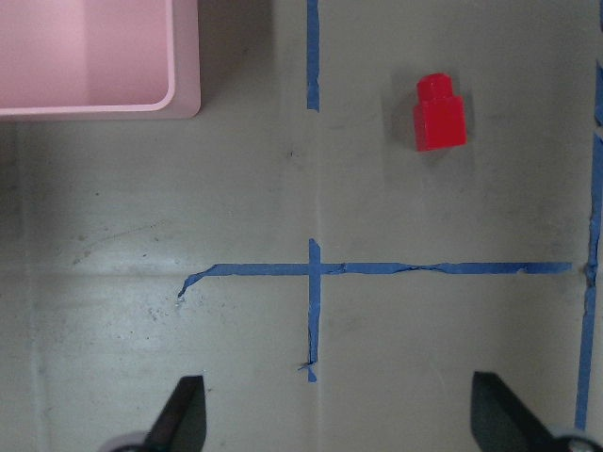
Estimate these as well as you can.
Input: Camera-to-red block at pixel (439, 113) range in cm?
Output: 32.9cm.
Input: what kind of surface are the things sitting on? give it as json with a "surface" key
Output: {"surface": "flat grey surface with some scuffs"}
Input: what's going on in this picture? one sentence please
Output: a robot's gripper is over a grey surface marked with blue tape, with a small red block at the upper right and part of a pink container at the upper left.
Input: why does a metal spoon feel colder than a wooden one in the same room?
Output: metal conducts heat away from your hand faster than wood does, so it feels colder even at the same temperature.
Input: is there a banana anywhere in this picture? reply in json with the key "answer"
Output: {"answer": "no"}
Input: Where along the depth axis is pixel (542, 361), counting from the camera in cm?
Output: 38.5cm.
